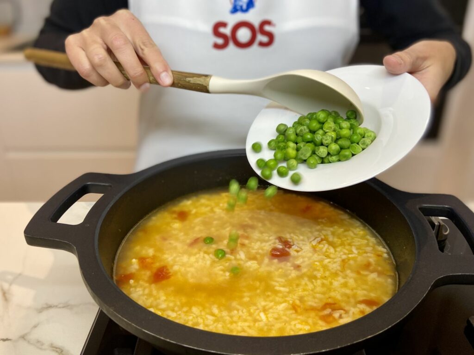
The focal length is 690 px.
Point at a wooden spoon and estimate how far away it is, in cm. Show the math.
Position in the image: (268, 88)
Edges: (26, 57), (360, 102)
Apparent span = √((360 - 26)² + (102 - 57)²) = 337 px
Real span ≈ 31.7 cm
Distance = focal length × real span / apparent span = 690 × 31.7 / 337 = 64.9 cm
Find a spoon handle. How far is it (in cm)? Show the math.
Position in the image: (65, 64)
Edges: (23, 53), (208, 84)
Apparent span = √((208 - 23)² + (84 - 53)²) = 188 px
Real span ≈ 18.0 cm
Distance = focal length × real span / apparent span = 690 × 18.0 / 188 = 66.1 cm
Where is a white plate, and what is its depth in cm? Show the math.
Position in the image: (382, 116)
Edges: (254, 169), (429, 99)
Apparent span = √((429 - 254)² + (169 - 99)²) = 188 px
Real span ≈ 16.9 cm
Distance = focal length × real span / apparent span = 690 × 16.9 / 188 = 62.0 cm
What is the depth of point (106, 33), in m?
0.649
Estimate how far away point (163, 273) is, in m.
0.612
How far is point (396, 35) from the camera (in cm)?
87.3
